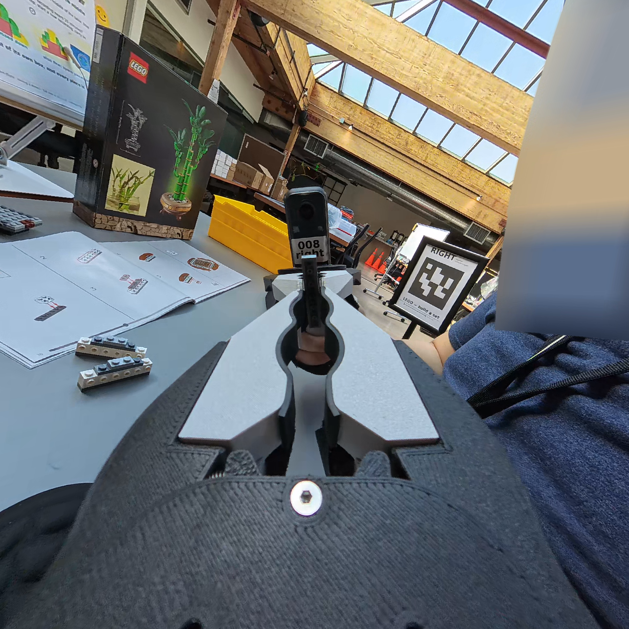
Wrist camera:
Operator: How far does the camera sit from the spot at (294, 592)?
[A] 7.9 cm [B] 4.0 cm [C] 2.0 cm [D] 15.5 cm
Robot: [B]
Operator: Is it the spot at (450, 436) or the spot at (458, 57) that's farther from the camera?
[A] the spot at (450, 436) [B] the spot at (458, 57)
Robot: [B]
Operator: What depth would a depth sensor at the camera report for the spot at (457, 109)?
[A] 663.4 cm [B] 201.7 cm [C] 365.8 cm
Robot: [C]
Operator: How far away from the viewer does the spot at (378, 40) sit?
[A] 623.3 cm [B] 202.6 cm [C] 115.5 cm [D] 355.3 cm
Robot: [D]
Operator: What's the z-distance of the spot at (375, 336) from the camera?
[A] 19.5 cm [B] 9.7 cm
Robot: [B]
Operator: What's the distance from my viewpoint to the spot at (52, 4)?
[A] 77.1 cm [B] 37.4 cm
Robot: [B]
